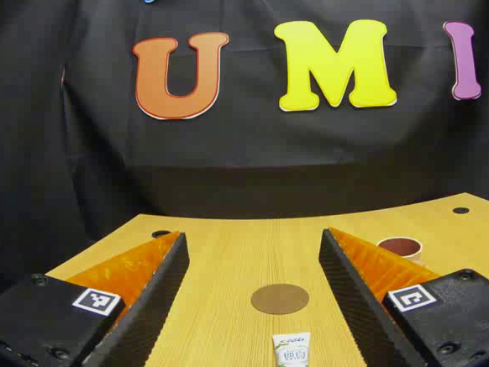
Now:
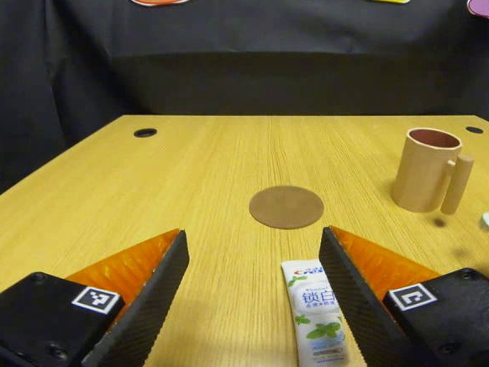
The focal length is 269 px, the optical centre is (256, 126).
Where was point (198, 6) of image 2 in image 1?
[205, 122]
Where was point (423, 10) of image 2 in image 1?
[409, 108]
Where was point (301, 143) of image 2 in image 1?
[297, 247]
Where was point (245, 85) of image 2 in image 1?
[249, 193]
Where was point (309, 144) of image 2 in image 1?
[305, 248]
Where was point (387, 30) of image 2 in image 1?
[376, 135]
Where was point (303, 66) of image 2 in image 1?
[300, 175]
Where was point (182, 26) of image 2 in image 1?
[191, 140]
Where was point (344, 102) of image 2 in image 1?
[338, 202]
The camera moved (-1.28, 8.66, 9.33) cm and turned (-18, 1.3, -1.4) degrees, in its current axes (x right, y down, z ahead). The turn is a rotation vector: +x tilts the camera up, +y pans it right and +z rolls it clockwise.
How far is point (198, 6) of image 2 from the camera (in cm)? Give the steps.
Same point in image 1: (205, 122)
Lens distortion: too large to triangulate
Estimated depth ≈ 56.6 cm
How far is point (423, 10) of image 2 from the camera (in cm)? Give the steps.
Same point in image 1: (409, 108)
Lens distortion: too large to triangulate
Estimated depth ≈ 55.3 cm
